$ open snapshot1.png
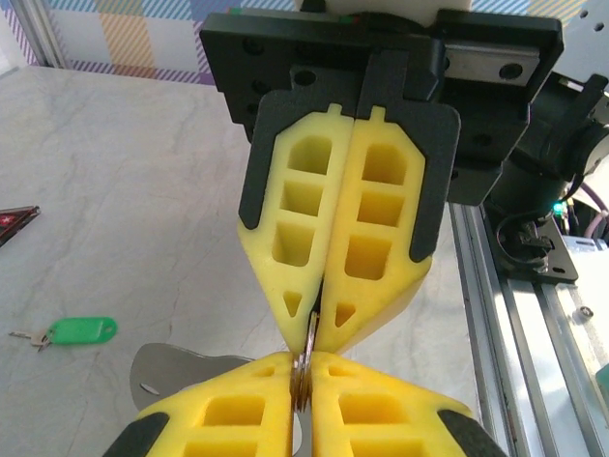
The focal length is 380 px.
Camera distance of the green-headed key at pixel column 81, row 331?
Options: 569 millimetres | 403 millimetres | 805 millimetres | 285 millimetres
285 millimetres
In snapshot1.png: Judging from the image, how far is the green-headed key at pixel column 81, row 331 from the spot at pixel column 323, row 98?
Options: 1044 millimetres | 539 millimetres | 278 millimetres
278 millimetres
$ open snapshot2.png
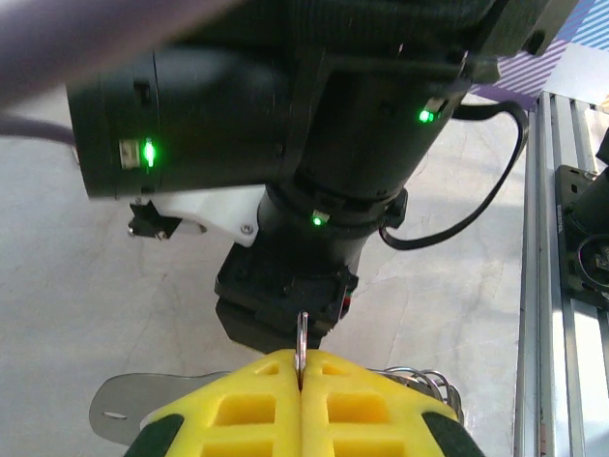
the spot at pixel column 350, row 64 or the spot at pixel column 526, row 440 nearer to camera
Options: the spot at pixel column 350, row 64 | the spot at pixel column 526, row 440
the spot at pixel column 350, row 64
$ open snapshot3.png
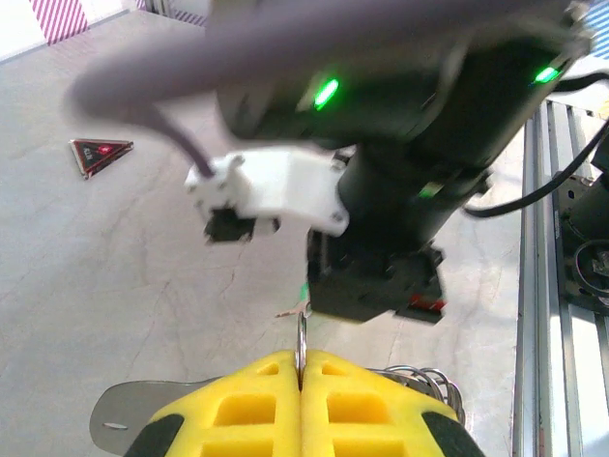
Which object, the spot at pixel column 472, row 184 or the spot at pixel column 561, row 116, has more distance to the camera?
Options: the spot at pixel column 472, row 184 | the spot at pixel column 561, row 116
the spot at pixel column 561, row 116
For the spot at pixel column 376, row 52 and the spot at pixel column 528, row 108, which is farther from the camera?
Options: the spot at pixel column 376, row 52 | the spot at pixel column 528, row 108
the spot at pixel column 528, row 108
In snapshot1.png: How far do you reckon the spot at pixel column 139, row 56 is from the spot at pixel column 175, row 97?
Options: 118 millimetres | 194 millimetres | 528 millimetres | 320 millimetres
194 millimetres
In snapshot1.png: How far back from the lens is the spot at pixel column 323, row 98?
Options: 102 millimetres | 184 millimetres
102 millimetres
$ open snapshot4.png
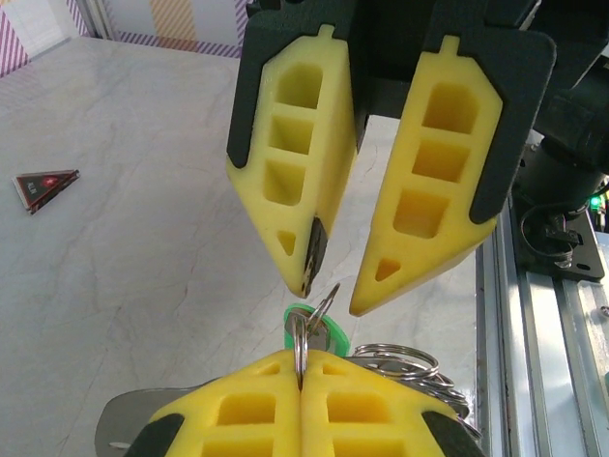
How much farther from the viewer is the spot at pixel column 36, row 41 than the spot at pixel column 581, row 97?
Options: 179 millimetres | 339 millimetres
339 millimetres
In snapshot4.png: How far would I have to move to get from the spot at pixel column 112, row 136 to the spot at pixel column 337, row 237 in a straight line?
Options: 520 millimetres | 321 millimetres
321 millimetres
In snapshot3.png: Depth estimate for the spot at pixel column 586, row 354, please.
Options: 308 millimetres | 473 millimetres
308 millimetres
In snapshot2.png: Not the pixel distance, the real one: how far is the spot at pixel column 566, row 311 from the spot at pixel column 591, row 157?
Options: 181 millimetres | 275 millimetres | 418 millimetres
275 millimetres
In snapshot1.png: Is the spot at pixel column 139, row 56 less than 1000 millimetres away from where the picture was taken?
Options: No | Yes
Yes
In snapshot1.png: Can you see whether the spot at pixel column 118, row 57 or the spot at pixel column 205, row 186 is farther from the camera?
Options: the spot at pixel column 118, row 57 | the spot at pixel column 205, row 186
the spot at pixel column 118, row 57
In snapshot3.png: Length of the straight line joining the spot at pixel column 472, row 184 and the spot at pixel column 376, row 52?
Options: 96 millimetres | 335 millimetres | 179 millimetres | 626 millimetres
96 millimetres
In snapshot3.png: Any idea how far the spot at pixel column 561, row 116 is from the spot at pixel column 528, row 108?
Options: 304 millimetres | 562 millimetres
562 millimetres
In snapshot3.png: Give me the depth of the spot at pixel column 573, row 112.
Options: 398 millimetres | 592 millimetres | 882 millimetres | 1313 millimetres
592 millimetres
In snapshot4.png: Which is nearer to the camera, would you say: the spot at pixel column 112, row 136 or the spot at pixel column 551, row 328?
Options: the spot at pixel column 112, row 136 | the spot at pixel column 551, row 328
the spot at pixel column 551, row 328
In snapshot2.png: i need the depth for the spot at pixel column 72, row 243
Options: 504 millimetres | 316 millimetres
316 millimetres
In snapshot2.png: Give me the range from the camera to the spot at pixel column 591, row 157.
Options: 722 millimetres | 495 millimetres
495 millimetres
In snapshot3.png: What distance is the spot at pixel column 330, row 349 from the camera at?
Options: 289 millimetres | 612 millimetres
289 millimetres
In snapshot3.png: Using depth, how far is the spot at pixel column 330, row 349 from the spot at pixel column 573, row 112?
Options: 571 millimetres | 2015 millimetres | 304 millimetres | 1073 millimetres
571 millimetres
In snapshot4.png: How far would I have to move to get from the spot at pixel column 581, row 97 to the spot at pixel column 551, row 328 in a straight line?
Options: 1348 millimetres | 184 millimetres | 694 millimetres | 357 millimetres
184 millimetres
